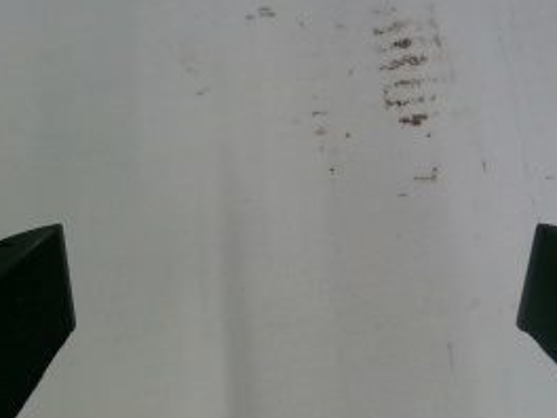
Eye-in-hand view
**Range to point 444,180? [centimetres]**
25.8 centimeters

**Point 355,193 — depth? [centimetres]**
25.1 centimeters

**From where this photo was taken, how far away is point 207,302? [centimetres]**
23.3 centimeters

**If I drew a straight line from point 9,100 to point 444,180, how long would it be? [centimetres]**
23.7 centimeters

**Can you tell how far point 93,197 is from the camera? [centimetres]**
23.2 centimeters

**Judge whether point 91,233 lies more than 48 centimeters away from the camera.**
no

